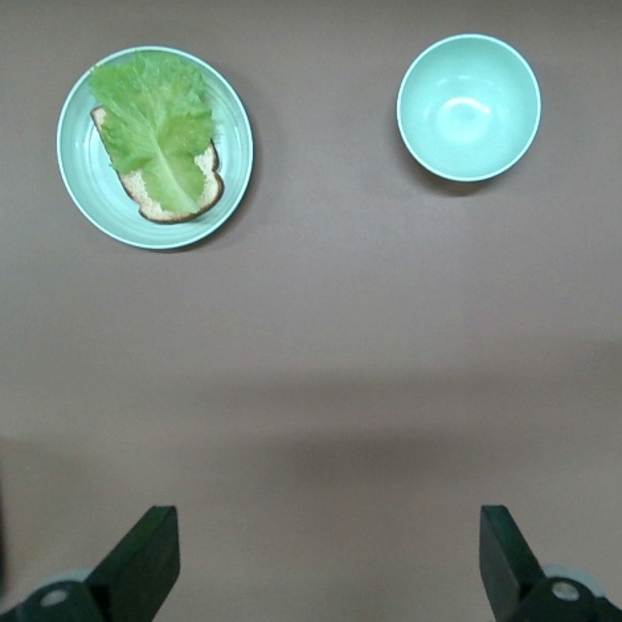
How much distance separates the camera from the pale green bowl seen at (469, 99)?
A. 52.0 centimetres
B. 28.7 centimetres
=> A
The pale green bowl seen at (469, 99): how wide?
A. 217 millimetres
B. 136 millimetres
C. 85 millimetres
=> B
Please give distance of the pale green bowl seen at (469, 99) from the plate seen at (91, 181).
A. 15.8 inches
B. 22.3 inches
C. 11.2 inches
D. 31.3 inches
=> A
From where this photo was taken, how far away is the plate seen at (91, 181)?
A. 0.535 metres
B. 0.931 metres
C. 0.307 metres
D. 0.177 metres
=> A
